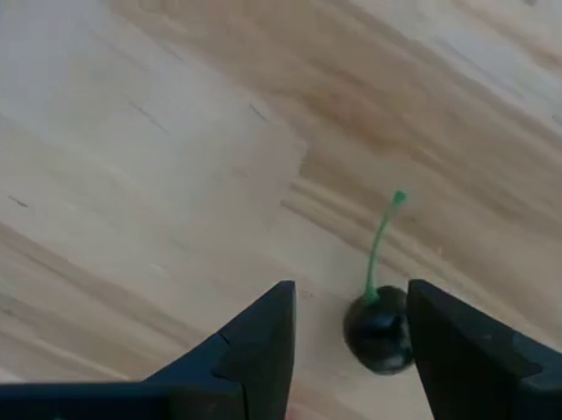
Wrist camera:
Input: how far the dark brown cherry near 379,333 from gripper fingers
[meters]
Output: 0.024 meters.
